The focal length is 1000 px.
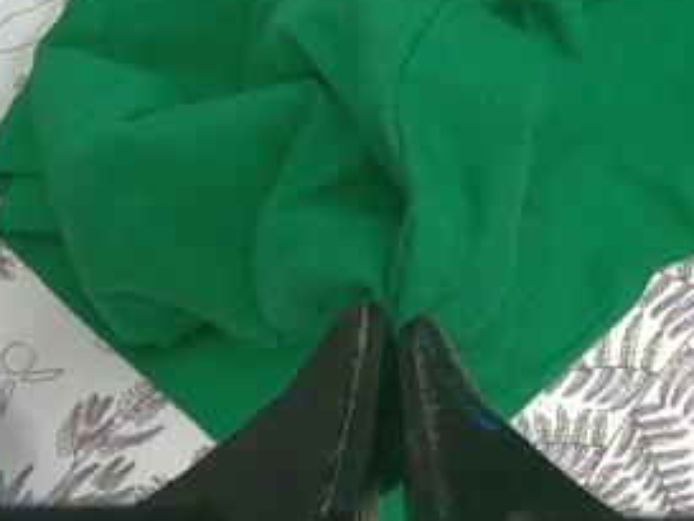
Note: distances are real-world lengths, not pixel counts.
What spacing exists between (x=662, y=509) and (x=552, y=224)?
3.62 inches

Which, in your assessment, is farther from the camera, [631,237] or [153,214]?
[631,237]

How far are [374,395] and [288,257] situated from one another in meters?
0.05

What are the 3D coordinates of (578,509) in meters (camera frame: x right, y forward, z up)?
(0.019, 0.080, -0.020)

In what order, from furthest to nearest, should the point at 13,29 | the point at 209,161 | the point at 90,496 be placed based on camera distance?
1. the point at 90,496
2. the point at 13,29
3. the point at 209,161

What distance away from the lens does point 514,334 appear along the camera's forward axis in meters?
0.26

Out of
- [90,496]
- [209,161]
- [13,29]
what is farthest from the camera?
[90,496]

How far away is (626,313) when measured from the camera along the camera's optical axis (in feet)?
0.85

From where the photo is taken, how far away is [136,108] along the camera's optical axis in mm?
230

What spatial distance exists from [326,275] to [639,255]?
0.413 ft

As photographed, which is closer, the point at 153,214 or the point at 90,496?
the point at 153,214

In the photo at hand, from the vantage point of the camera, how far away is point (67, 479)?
0.875 ft

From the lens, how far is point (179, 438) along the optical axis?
266 mm

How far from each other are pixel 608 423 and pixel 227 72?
0.14 m

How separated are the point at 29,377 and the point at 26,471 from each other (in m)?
0.03

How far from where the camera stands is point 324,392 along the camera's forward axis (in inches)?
4.34

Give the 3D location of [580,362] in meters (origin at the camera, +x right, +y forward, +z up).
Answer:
(0.063, 0.268, -0.027)

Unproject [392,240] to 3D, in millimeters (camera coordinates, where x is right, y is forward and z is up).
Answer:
(7, 152, 3)

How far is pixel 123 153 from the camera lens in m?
0.22

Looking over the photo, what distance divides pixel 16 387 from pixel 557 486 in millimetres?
204

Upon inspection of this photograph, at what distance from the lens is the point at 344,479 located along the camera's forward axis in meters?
0.09

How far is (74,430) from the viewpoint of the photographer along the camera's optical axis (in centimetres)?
26.4
